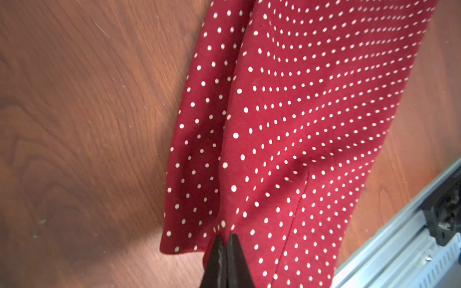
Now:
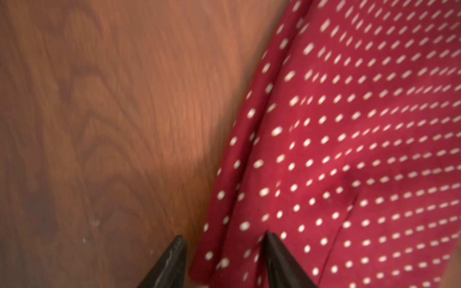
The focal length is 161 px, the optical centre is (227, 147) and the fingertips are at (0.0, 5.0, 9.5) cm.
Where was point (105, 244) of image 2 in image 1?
[53, 236]
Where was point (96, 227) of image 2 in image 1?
[43, 225]
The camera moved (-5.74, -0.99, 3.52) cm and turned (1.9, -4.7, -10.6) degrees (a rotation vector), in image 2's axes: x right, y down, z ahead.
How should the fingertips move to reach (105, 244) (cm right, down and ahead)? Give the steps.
Same point in image 1: (53, 236)
Lens distortion: small
Corrected for the turn = (53, 236) rotated by (-1.9, 4.7, 10.6) degrees = (65, 205)
Parallax in x = 65 − 105 = -40 px
Pixels from centre = 65 − 227 = -162 px
Depth = (focal length × move right − pixels from centre × move ahead) ÷ parallax = (161 × (-5.74) − (-162) × 3.52) ÷ (-40) = (-924.14 − (-570.24)) ÷ (-40) = -353.9 ÷ (-40) = 8.8 cm
Right of the camera ≈ -6.7 cm
Down from the camera ≈ 5.0 cm
Offset = (right, down, depth) − fingertips = (-6.7, 5.0, 8.8) − (0.0, 5.0, 9.5) = (-6.7, 0.0, -0.7) cm
If I closed now, would that point be between the fingertips? no
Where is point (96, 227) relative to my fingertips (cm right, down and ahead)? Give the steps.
Same point in image 1: (43, 225)
Lens distortion: small
Corrected for the turn = (43, 225) rotated by (-1.9, 4.7, 10.6) degrees = (58, 193)
Parallax in x = 58 − 96 = -38 px
Pixels from centre = 58 − 227 = -169 px
Depth = (focal length × move right − pixels from centre × move ahead) ÷ parallax = (161 × (-5.74) − (-169) × 3.52) ÷ (-38) = (-924.14 − (-594.88)) ÷ (-38) = -329.26 ÷ (-38) = 8.7 cm
Right of the camera ≈ -7.1 cm
Down from the camera ≈ 4.1 cm
Offset = (right, down, depth) − fingertips = (-7.1, 4.1, 8.7) − (0.0, 5.0, 9.5) = (-7.1, -0.9, -0.8) cm
If I closed now, would that point be between the fingertips? no
